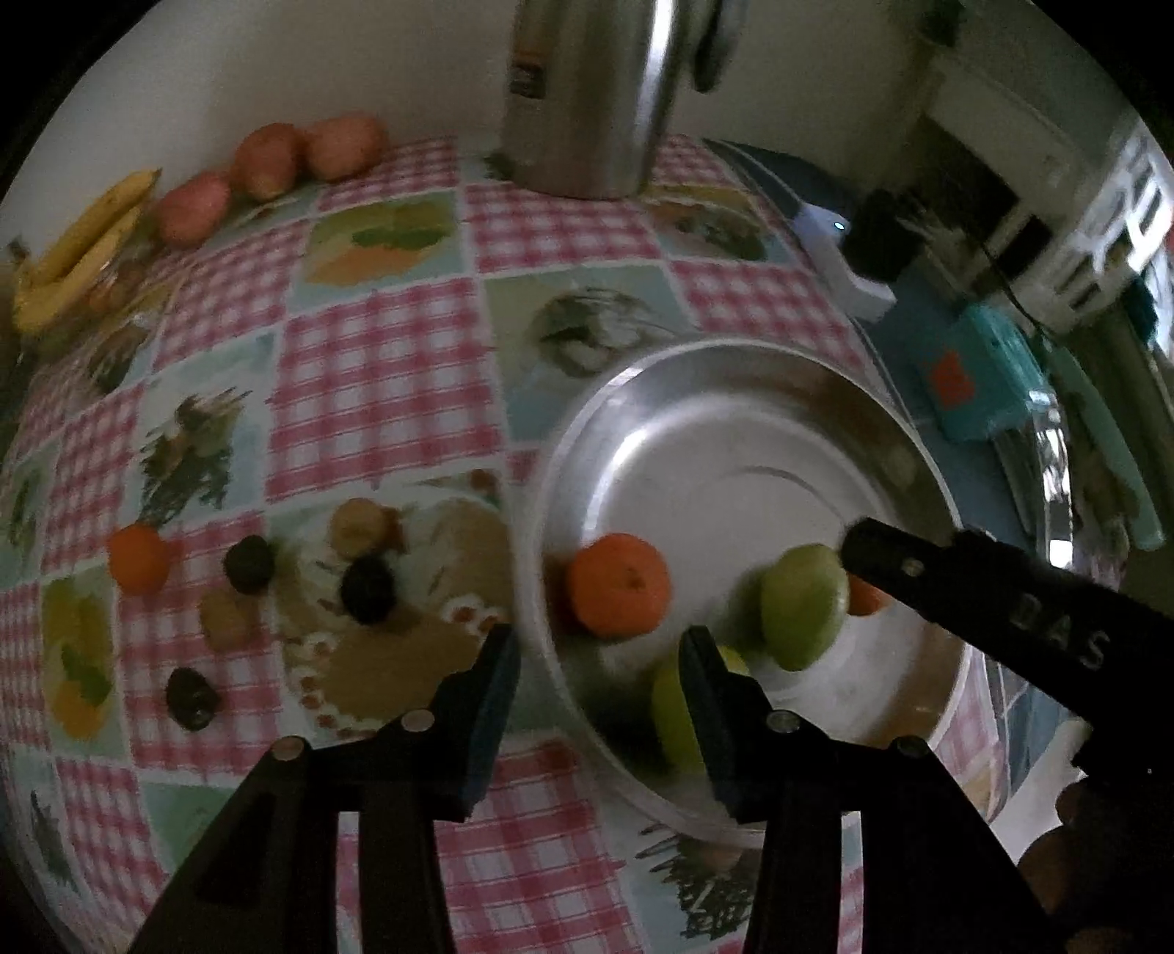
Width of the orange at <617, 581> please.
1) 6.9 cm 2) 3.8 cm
2)
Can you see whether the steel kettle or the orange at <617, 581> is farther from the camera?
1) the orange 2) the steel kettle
2)
